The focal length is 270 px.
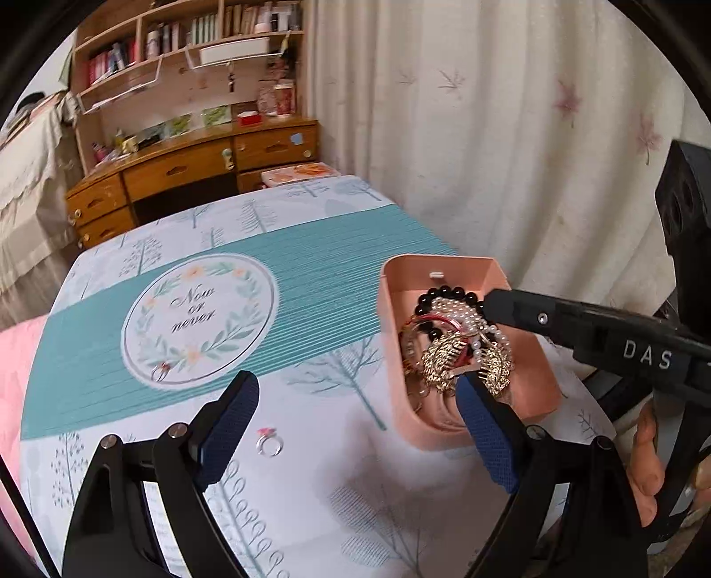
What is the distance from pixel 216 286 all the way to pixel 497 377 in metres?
0.305

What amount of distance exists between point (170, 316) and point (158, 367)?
69 millimetres

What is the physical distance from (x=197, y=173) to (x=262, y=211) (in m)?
0.724

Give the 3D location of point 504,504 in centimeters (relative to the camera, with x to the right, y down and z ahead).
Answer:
(11.2, 15.1, 13.9)

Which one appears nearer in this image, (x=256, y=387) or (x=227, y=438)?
(x=227, y=438)

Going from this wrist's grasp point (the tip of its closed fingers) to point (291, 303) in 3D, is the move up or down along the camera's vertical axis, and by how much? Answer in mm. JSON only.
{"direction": "up", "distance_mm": 33}

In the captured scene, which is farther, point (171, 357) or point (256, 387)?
point (171, 357)

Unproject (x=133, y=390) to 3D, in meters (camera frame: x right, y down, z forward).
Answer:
(-0.213, 0.085, 0.189)

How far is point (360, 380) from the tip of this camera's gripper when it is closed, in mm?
95

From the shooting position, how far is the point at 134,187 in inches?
30.14

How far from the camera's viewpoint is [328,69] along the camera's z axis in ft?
2.573

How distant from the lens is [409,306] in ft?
0.911

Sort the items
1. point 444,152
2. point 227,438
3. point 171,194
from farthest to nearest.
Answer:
1. point 171,194
2. point 444,152
3. point 227,438

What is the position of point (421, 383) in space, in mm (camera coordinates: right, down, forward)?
(54, 67, 212)

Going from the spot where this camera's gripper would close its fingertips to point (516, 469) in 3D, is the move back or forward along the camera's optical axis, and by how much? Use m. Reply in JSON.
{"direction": "back", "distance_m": 0.073}

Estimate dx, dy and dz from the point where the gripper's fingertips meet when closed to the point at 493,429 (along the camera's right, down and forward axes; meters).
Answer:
(0.046, 0.007, -0.055)

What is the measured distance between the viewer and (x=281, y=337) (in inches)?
9.78

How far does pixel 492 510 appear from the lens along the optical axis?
0.137 m

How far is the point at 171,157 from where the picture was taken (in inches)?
30.57

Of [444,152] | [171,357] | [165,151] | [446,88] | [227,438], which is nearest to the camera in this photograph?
[227,438]

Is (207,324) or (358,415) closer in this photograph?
(358,415)

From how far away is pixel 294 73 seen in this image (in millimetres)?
1020

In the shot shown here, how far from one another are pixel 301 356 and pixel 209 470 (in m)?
0.173

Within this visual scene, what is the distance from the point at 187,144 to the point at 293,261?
906 mm

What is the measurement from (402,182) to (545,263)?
1.529ft

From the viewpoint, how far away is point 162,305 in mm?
270

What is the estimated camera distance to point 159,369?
0.690 ft
